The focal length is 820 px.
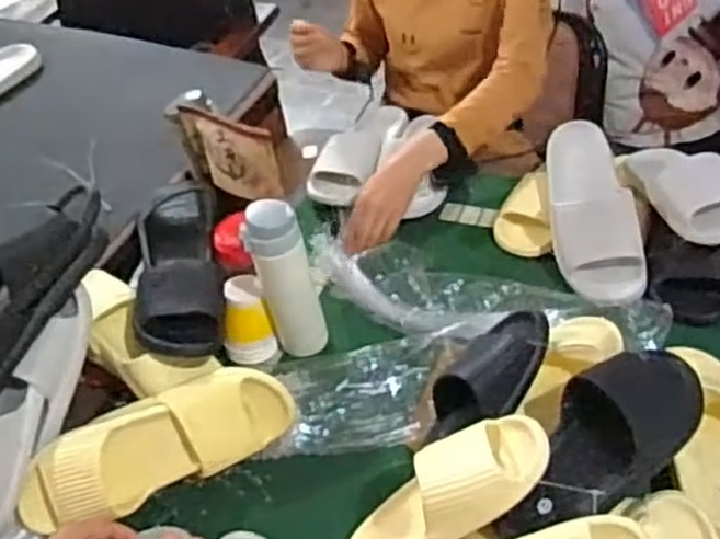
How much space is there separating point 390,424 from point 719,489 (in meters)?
0.36

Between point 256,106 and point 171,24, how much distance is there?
0.56 metres

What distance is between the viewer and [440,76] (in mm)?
1350

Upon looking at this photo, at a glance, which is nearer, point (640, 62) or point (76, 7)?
point (640, 62)

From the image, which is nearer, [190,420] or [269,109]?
[190,420]

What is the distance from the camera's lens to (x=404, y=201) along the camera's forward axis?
1112 millimetres

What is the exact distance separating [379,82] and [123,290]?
2.165ft

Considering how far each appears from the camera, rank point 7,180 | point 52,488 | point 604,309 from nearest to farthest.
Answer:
point 52,488
point 604,309
point 7,180

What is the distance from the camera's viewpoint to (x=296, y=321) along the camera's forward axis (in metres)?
1.00

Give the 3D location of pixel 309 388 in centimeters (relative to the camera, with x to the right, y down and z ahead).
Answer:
(-6.1, 14.5, 101.4)

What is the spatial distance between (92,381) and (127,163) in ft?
1.26

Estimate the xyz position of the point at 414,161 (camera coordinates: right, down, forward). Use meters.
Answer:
(0.073, -0.144, 1.094)

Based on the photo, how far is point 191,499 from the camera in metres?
0.92

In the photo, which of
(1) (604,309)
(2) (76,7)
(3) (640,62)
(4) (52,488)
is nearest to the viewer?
(4) (52,488)

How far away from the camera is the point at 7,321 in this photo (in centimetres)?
92.6

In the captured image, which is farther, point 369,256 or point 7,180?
point 7,180

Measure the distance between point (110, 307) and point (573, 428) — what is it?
0.58m

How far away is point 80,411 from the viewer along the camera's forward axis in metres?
1.04

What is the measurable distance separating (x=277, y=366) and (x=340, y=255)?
18.6 centimetres

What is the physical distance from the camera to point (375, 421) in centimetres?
96.0

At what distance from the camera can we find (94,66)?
1.45m

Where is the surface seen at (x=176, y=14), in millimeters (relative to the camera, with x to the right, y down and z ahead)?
(-381, -533, 1749)

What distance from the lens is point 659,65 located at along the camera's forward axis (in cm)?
146.1
